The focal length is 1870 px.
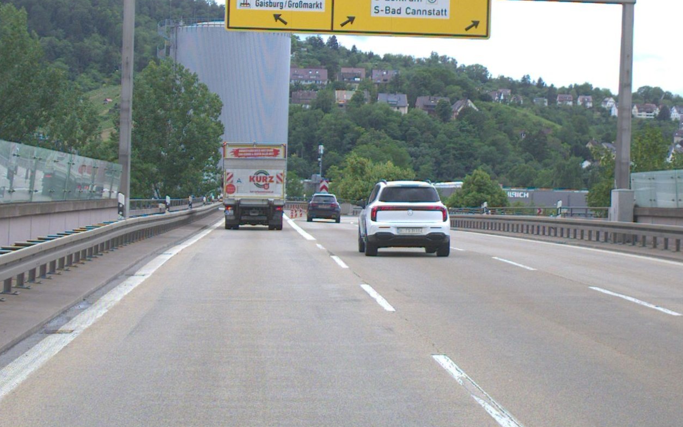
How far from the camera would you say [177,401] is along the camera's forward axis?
13.4 meters

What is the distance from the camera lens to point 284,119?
7523 centimetres

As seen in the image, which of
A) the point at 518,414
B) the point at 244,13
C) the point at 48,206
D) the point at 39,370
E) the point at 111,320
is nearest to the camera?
the point at 518,414

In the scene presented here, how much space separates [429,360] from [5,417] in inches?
213

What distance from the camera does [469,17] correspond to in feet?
185

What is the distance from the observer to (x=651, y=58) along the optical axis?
186 feet

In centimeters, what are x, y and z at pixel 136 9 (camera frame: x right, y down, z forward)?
(-624, -619, 5683)

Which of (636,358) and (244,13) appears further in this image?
(244,13)

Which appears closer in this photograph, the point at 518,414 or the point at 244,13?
the point at 518,414

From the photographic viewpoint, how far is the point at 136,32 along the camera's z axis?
56346 mm

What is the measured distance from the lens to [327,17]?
185 ft

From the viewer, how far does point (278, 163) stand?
75.2 m

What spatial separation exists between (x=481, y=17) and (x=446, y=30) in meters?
1.13

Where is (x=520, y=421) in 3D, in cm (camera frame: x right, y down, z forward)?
(121, 139, 1257)

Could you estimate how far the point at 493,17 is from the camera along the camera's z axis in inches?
2223

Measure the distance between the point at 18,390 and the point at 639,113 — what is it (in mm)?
44390

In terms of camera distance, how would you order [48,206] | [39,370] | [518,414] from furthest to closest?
[48,206] > [39,370] > [518,414]

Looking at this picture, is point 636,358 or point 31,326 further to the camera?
point 31,326

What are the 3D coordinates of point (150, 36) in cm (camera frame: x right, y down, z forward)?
(-579, -532, 5638)

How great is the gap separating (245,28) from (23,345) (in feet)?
129

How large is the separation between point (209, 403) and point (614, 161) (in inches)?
2060

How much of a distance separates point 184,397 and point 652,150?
172 ft

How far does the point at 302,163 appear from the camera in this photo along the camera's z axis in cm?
7529
